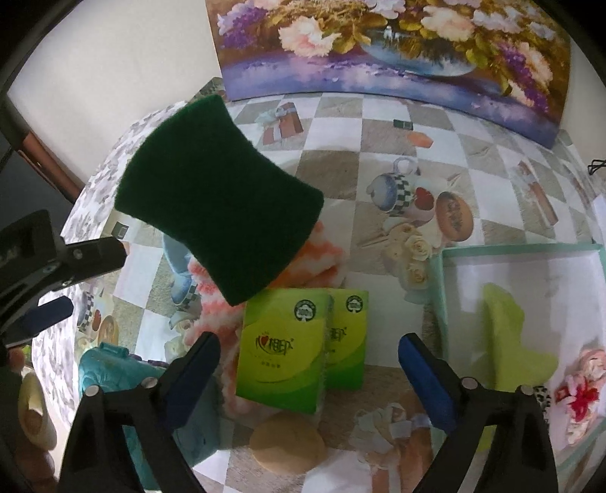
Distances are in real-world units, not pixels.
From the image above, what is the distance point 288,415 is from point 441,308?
12.0 centimetres

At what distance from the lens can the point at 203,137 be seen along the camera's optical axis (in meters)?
0.09

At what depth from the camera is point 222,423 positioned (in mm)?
141

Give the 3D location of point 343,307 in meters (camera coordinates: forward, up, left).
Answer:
(0.135, -0.023, -0.021)

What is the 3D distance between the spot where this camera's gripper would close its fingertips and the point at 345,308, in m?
0.03

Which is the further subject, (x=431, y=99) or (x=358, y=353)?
(x=431, y=99)

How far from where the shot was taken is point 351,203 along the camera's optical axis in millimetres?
193

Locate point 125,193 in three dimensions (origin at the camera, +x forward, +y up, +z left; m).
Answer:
(0.079, 0.034, 0.084)

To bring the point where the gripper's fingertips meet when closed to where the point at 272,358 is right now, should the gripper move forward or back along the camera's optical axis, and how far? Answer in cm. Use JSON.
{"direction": "back", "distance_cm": 2.2}

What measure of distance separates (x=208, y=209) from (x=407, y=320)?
142mm

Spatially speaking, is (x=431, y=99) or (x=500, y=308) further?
(x=431, y=99)

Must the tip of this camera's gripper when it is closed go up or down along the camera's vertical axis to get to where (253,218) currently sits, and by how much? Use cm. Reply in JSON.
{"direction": "up", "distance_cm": 5.9}

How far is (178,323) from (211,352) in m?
0.10

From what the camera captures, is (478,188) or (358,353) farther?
(478,188)

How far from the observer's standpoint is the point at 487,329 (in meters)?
0.13

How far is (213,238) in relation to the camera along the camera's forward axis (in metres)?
0.10

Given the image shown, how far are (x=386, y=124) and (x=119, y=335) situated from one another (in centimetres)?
38.2

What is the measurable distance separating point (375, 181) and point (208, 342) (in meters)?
0.19

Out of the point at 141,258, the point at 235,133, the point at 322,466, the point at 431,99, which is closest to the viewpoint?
the point at 235,133

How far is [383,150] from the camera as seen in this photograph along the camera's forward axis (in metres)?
0.21

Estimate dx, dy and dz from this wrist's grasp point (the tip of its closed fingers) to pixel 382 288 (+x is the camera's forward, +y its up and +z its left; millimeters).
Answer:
(33, 21, -54)

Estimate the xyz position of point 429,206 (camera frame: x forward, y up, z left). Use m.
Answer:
(0.180, 0.053, -0.107)

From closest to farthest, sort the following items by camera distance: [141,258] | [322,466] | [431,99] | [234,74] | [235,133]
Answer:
[235,133] → [322,466] → [141,258] → [431,99] → [234,74]

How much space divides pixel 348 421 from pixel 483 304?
0.13 meters

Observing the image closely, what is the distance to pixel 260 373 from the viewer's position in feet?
0.35

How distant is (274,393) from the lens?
0.10 meters

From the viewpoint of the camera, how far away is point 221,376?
0.15 metres
